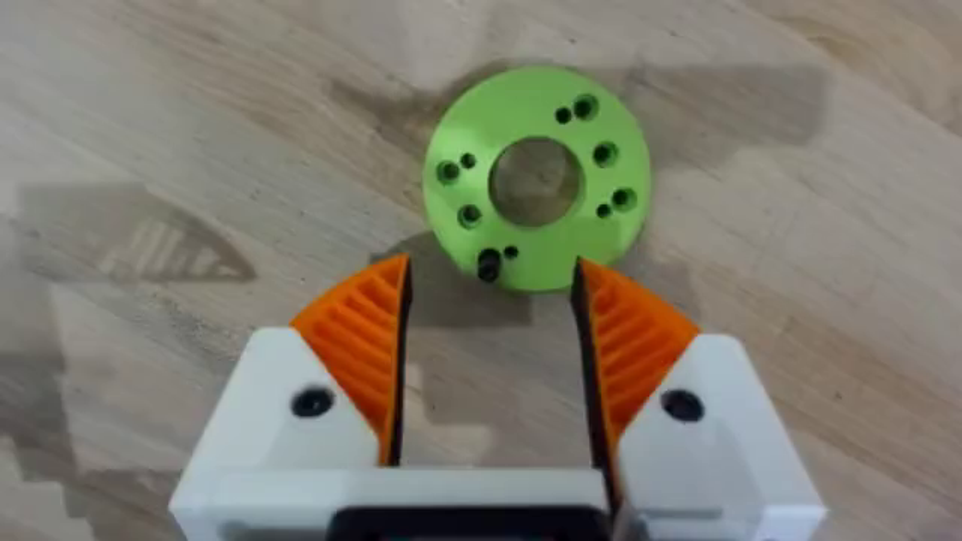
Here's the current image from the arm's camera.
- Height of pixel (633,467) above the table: 0.163 meters
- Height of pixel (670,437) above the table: 0.158 meters
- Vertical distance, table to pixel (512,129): 0.020 meters
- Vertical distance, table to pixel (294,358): 0.144 meters
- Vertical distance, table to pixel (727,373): 0.145 meters
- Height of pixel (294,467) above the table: 0.166 meters
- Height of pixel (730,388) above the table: 0.149 meters
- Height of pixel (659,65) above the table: 0.000 meters
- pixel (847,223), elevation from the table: 0.000 meters
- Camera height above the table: 0.239 meters
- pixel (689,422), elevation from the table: 0.155 meters
